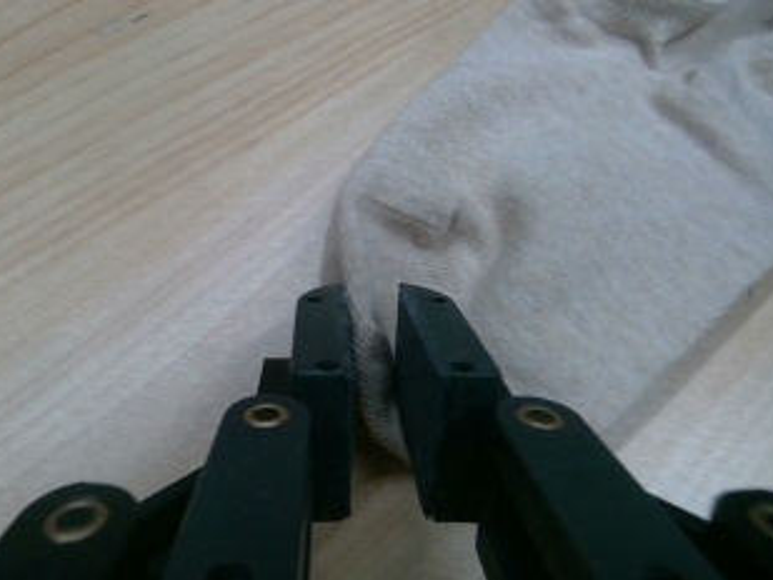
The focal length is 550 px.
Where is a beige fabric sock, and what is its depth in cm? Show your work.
Position in the image: (604, 173)
Edges: (449, 70), (704, 328)
Apparent span = √((704 - 449)² + (328 - 70)²) = 363 px
Actual span ≈ 8.8 cm
Depth = focal length × actual span / apparent span = 550 × 8.8 / 363 = 13.3 cm
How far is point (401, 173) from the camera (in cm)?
12.2
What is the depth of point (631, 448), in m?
0.104
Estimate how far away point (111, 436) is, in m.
0.114
